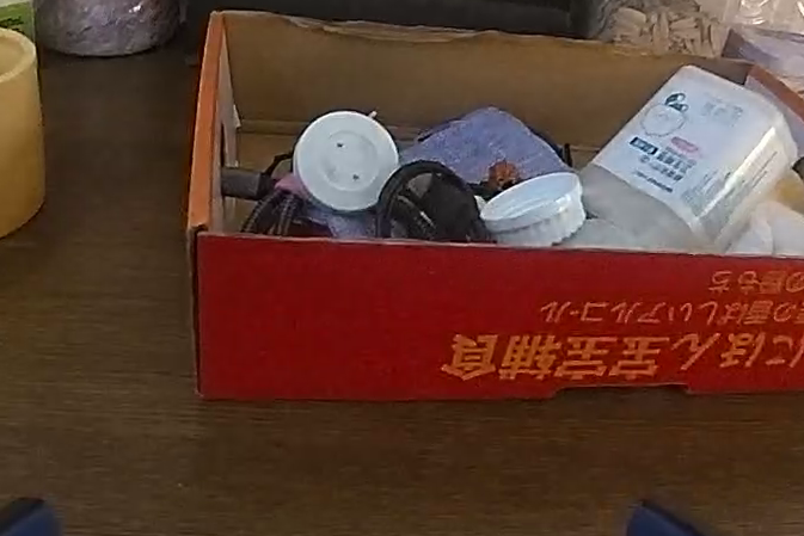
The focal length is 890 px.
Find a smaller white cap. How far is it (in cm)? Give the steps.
Position in the image: (348, 154)
Edges: (318, 202), (369, 116)
Span in pixels = √((369 - 318)² + (202 - 116)²) = 100 px
Physical span ≈ 4.0 cm
Depth = focal length × physical span / span in pixels = 890 × 4.0 / 100 = 35.6 cm
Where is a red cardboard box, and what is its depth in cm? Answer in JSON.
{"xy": [294, 315], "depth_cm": 29.6}
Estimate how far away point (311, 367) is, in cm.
31.1
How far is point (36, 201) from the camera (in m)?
0.411
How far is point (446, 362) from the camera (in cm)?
31.4
